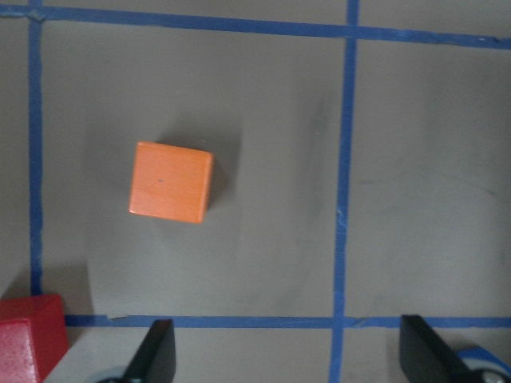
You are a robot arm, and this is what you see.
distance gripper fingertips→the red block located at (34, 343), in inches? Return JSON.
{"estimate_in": 7.6}
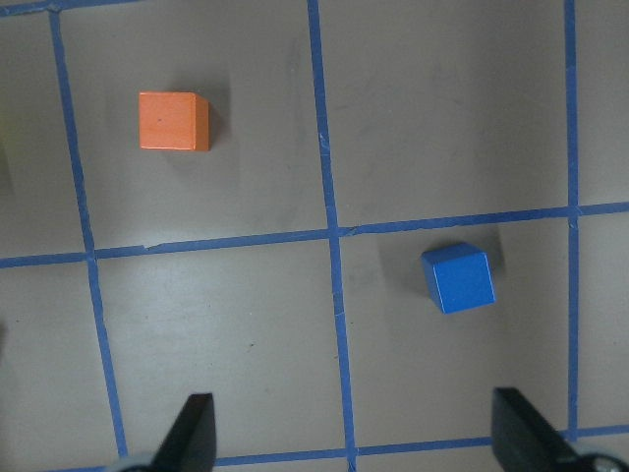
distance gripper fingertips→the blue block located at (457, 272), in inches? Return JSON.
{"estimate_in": 10.8}
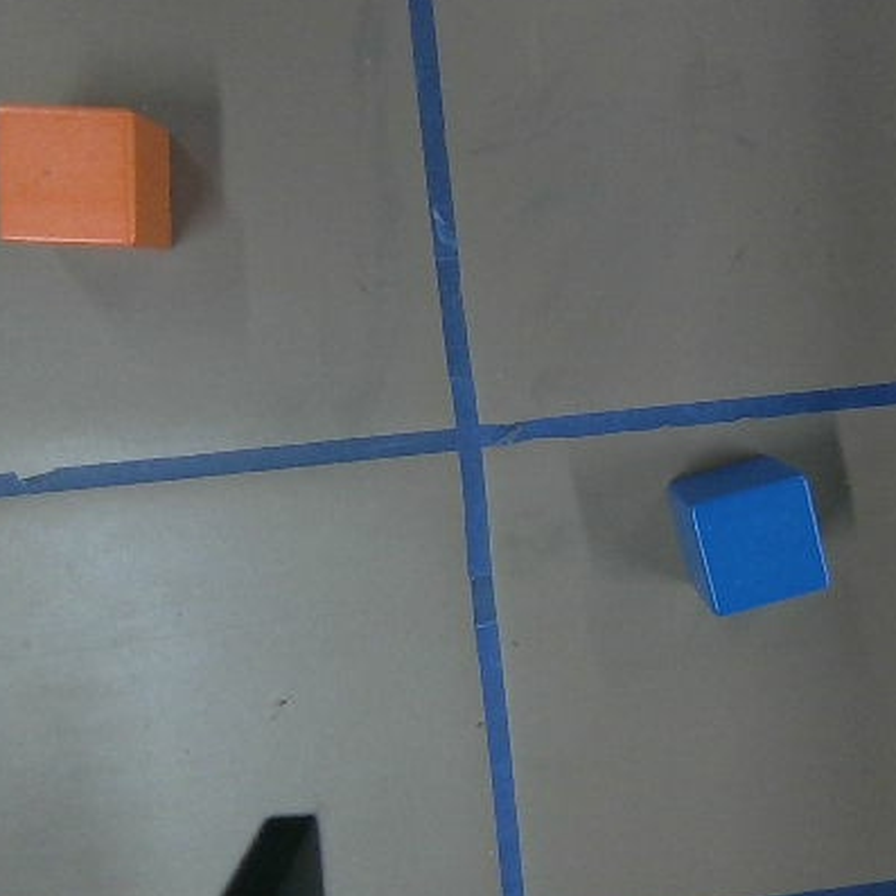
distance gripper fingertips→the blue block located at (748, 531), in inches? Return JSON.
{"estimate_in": 10.5}
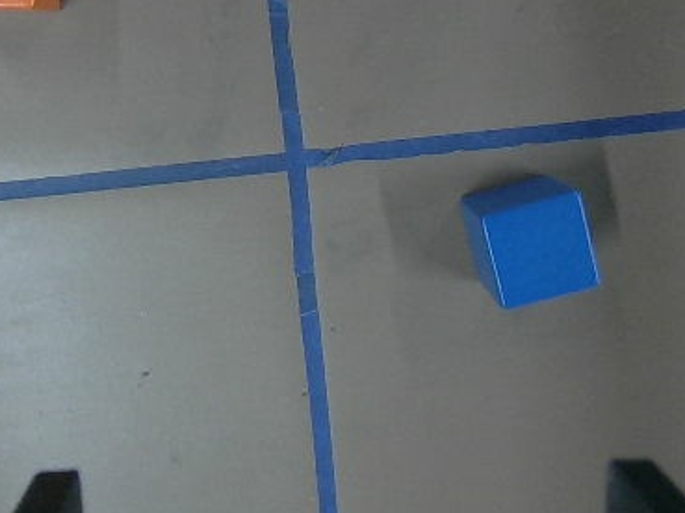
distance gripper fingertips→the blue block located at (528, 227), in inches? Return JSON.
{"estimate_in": 10.8}
